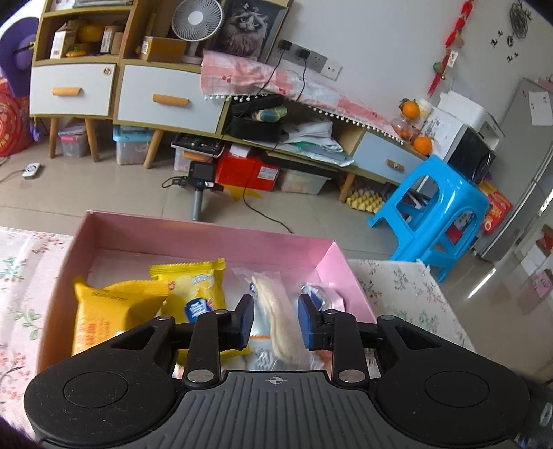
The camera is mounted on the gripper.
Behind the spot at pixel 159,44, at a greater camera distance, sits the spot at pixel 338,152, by 15.9 inches.
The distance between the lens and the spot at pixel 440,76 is 38.9 inches.
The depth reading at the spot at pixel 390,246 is 43.2 inches.
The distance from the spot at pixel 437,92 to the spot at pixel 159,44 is 53.5 inches.
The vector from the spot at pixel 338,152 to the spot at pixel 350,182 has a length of 8.0 inches.
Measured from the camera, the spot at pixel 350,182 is 44.5 inches away.
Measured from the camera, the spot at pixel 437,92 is 41.7 inches away.
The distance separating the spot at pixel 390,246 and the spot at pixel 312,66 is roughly 34.9 inches.
